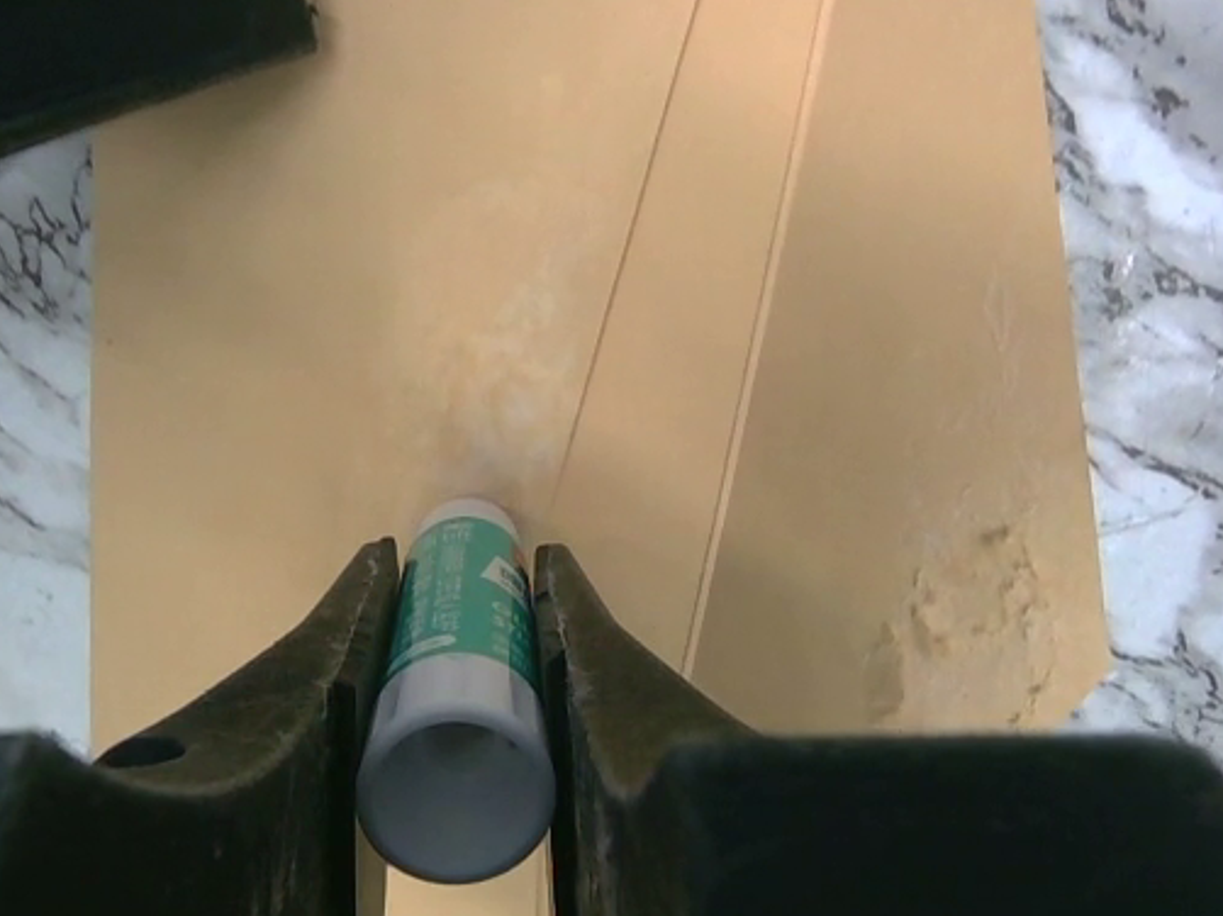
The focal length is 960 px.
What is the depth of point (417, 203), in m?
0.152
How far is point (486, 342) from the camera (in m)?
0.157
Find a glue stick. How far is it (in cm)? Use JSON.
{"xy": [456, 766], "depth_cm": 9.5}
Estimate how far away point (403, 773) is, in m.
0.095
